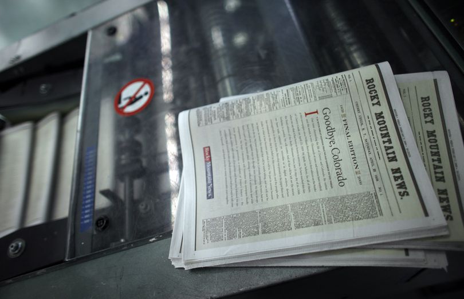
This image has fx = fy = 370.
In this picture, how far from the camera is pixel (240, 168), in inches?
Close to 19.2 inches.

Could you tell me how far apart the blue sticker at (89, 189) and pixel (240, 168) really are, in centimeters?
roughly 25.3 centimeters

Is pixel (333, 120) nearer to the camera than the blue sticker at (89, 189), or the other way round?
That's pixel (333, 120).

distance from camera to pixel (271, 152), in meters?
I'd estimate 0.484 meters.

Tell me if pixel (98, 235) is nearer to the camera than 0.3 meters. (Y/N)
N

